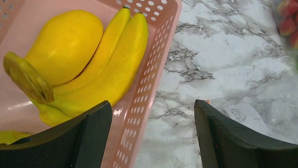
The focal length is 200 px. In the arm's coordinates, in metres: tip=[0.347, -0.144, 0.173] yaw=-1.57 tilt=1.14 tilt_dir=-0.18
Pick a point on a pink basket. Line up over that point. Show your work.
Pink basket: pixel (165, 7)
Where the gripper would land: (120, 115)
Gap right in the image ≈ 0.049 m
Gap up in the image ≈ 0.150 m
Image right, in the arm's axes = (cos(yaw), sin(yaw)) = (cos(-1.57), sin(-1.57)) = (0.001, -1.000)
Image up, in the arm's axes = (-sin(yaw), cos(yaw)) = (1.000, 0.001)
Move = gap right × image right + gap up × image up = 0.049 × (0.001, -1.000) + 0.150 × (1.000, 0.001) = (0.150, -0.049) m
Goal = tip + move = (0.347, -0.144) + (0.150, -0.049) = (0.497, -0.193) m
Length of the move = √(0.150² + (-0.049)²) = 0.158 m
Lined up to begin with (within 0.02 m)? 0.158 ≥ 0.02, so no
